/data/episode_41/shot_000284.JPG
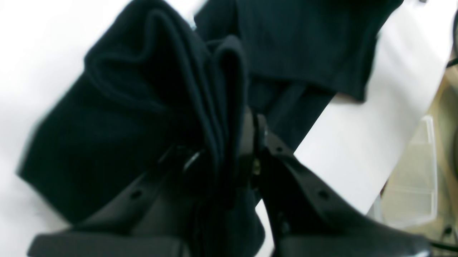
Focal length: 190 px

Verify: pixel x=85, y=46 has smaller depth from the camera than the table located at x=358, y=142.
Yes.
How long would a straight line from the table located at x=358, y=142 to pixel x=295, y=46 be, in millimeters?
139 mm.
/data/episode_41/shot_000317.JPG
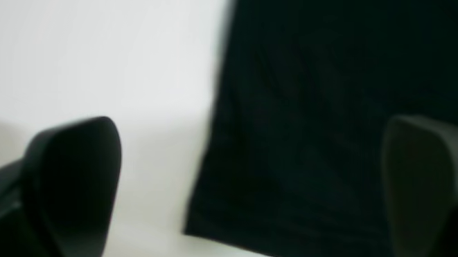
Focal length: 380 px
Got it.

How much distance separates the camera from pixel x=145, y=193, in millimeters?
158 mm.
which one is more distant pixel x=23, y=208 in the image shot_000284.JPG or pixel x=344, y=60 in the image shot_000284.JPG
Pixel x=344, y=60 in the image shot_000284.JPG.
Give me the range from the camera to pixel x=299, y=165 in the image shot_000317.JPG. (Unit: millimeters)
152 mm.
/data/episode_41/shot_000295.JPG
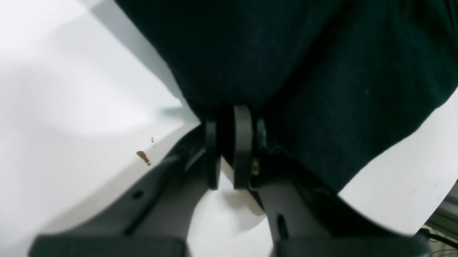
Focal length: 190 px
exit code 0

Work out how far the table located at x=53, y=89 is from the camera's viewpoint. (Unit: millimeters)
93 mm.
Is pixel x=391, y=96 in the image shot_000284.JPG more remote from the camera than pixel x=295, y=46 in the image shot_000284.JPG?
Yes.
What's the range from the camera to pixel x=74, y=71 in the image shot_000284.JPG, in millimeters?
149 mm.
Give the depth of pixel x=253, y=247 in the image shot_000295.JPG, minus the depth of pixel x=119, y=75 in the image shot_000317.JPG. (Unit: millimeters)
-41 mm.
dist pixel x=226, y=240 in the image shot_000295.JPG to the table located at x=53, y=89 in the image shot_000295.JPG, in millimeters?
127 mm.
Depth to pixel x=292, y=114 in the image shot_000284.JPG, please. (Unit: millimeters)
200 mm.
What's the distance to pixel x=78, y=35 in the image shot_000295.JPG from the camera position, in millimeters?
92 mm.
